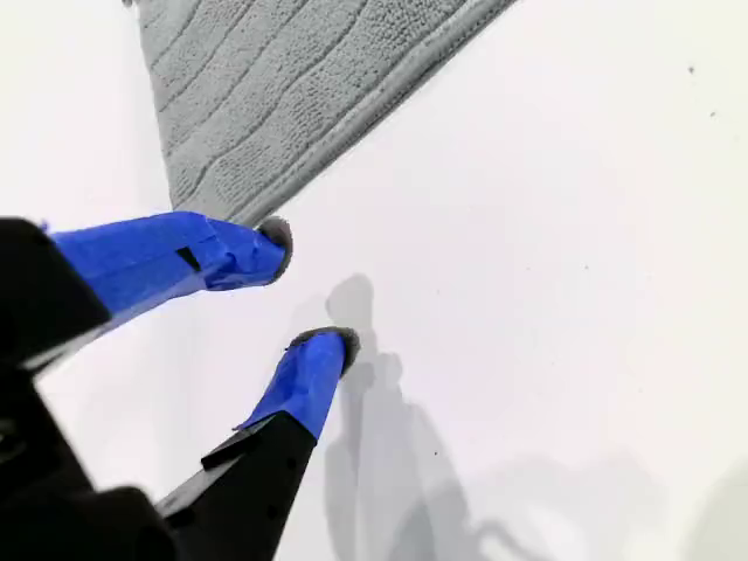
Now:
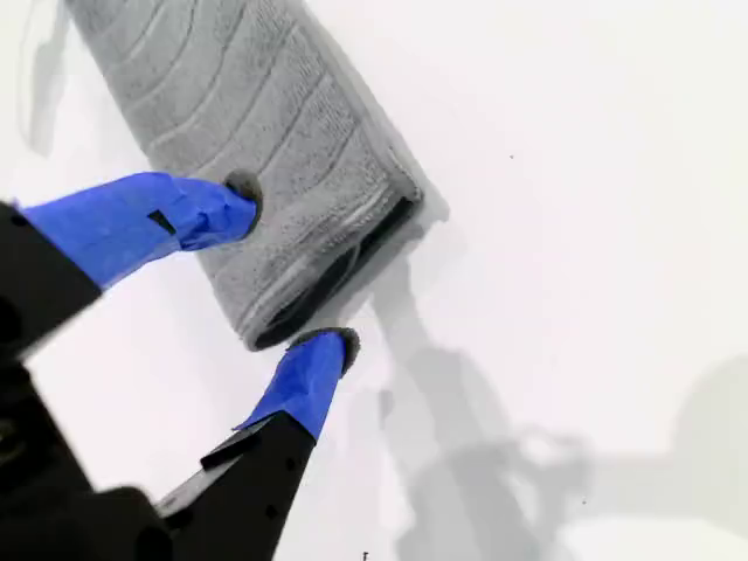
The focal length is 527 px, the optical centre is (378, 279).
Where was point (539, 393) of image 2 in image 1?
[429, 325]
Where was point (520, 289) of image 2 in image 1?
[435, 207]
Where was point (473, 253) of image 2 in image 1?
[399, 164]
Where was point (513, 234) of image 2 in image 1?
[440, 144]
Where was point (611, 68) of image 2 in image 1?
out of view
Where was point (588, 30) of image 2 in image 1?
out of view
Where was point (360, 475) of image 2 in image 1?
[247, 397]
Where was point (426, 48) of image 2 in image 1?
out of view
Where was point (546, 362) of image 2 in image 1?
[443, 291]
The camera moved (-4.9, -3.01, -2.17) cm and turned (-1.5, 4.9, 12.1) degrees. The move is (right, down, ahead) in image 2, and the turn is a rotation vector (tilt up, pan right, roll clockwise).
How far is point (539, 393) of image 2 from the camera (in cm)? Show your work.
Match in image 1: (429, 325)
Lens distortion: small
Without the rotation = (429, 325) rotated by (1.5, -4.9, -12.1) degrees = (391, 304)
Disparity in x = 391 - 539 = -148 px
Pixels from centre = 391 - 378 = 13 px
Depth = (focal length · move right - pixels from centre · move ahead) / disparity = (527 · (-4.9) - 13 · (-2.17)) / (-148) = (-2582.3 - (-28.21)) / (-148) = -2554.09 / (-148) = 17.3 cm
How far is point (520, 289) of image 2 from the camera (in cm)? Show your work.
Match in image 1: (435, 207)
Lens distortion: small
Without the rotation = (435, 207) rotated by (1.5, -4.9, -12.1) degrees = (372, 188)
Disparity in x = 372 - 520 = -148 px
Pixels from centre = 372 - 378 = -6 px
Depth = (focal length · move right - pixels from centre · move ahead) / disparity = (527 · (-4.9) - (-6) · (-2.17)) / (-148) = (-2582.3 - 13.02) / (-148) = -2595.32 / (-148) = 17.5 cm
